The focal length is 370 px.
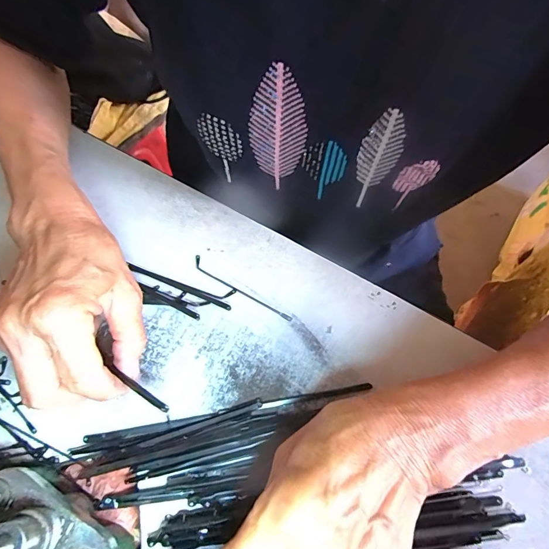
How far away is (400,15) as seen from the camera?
0.534ft

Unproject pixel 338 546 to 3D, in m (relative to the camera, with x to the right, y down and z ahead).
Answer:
(0.025, 0.107, 0.146)

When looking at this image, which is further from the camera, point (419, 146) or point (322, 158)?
point (322, 158)

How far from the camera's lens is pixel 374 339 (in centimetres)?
26.1

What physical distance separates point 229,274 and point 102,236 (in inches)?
3.65

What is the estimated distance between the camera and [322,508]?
0.152 metres

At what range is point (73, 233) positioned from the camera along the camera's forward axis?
0.718 ft

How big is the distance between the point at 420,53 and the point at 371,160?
0.206ft

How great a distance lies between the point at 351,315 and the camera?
0.268 m

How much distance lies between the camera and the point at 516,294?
0.436 meters

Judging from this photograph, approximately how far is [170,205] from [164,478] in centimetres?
20.0

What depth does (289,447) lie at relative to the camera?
0.194 metres

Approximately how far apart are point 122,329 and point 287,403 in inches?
4.54

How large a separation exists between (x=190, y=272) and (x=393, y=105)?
0.174 metres

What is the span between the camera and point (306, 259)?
0.937ft

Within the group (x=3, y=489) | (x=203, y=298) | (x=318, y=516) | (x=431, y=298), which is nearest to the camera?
(x=318, y=516)

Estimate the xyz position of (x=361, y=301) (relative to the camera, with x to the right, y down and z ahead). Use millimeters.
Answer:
(64, 20, 273)

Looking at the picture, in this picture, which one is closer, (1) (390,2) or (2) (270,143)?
(1) (390,2)

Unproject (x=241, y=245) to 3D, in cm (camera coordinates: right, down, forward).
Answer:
(-2.6, -2.3, 29.1)

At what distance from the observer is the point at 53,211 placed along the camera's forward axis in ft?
0.743

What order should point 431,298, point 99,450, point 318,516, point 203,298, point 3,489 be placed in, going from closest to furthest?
point 318,516 < point 3,489 < point 99,450 < point 203,298 < point 431,298

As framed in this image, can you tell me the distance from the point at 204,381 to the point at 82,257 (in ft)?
0.358

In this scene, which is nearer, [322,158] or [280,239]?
[322,158]
